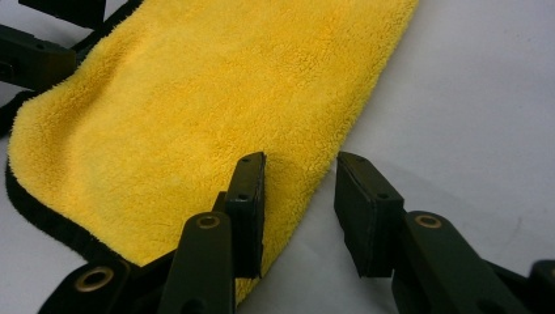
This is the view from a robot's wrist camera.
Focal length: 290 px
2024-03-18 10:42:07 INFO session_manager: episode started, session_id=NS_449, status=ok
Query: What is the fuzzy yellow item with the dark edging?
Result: A cloth or towel
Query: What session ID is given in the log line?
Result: NS_449
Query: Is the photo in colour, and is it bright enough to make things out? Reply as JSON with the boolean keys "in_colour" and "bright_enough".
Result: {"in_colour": true, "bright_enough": true}
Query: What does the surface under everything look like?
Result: A plain, pale greyish-white surface
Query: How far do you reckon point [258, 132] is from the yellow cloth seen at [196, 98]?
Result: roughly 37 millimetres
